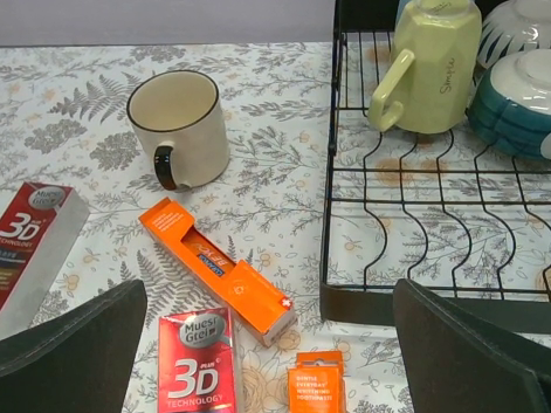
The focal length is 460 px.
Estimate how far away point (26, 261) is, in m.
0.399
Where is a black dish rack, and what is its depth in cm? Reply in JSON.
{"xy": [503, 188], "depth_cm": 43.9}
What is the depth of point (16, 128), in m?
0.567
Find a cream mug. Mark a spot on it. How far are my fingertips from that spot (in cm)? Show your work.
Where the fingertips would meet: at (267, 291), depth ~ 14.9 cm
Cream mug: at (173, 110), depth ~ 46.5 cm
Forward = object depth - fingertip depth = 46.5 - 14.9 = 31.6 cm
Right of the fingertips ~ -9.8 cm
Down from the fingertips ~ -14.2 cm
Total distance = sqrt(forward**2 + right**2 + down**2) = sqrt(31.6**2 + (-9.8)**2 + (-14.2)**2) = 36.0 cm
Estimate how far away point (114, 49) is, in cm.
64.8
